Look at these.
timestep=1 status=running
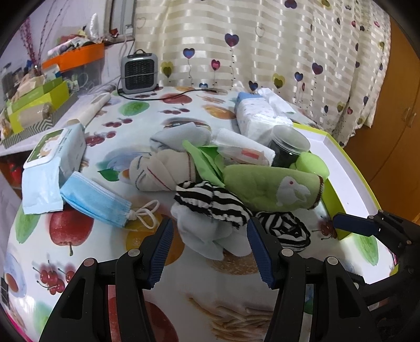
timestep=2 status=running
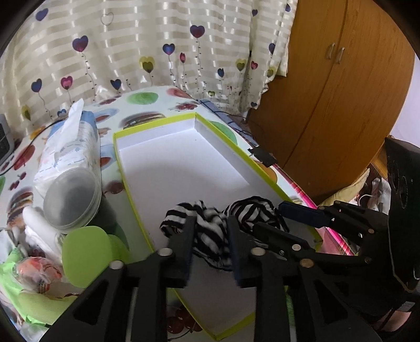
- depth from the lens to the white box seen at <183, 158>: 24.0 centimetres.
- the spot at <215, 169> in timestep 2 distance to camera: 23.4 centimetres.
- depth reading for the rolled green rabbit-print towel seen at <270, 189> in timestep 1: 16.0 centimetres.
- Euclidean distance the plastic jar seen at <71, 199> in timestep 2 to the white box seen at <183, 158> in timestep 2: 16.8 centimetres.
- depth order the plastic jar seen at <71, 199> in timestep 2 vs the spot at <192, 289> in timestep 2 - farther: The spot at <192, 289> in timestep 2.
